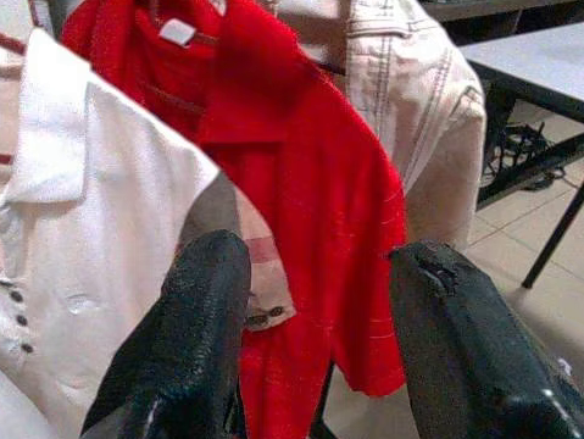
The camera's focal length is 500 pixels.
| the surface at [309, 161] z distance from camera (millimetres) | 340 |
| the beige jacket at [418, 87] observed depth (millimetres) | 425 |
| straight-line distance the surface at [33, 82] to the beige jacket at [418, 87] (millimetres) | 300 |
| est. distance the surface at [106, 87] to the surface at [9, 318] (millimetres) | 206 |
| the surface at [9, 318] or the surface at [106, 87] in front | surface at [106, 87] |
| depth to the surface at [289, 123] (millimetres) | 336 |
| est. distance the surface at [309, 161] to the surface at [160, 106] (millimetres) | 145 |
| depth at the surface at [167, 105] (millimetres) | 397 |
